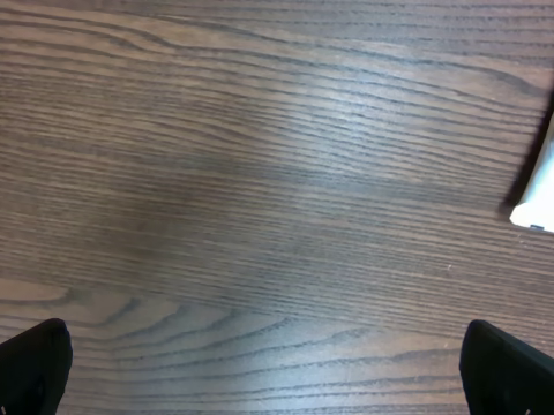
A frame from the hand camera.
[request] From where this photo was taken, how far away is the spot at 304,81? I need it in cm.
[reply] ~21.0 centimeters
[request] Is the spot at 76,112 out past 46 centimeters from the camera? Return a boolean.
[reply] false
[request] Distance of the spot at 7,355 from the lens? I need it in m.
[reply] ~0.074 meters
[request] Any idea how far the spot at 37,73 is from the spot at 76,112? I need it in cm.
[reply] ~3.1 centimeters
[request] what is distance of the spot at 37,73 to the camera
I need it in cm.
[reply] ~20.6 centimeters
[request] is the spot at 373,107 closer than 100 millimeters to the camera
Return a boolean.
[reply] false
